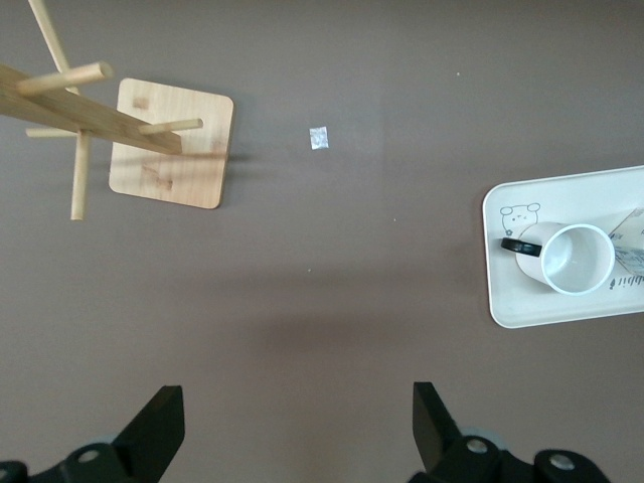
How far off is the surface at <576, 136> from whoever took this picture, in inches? 22.1 in
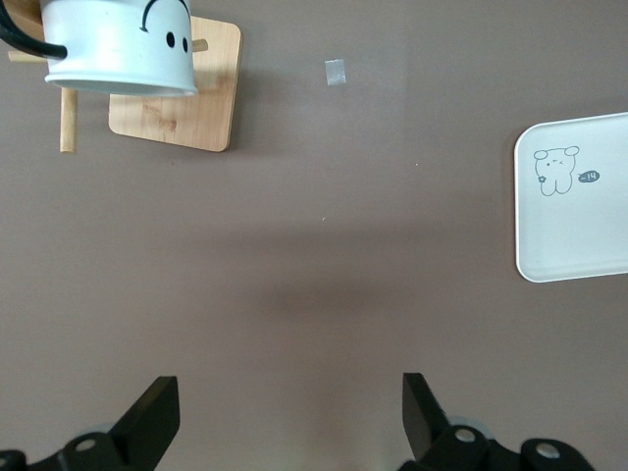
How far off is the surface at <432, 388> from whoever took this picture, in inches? 23.1 in
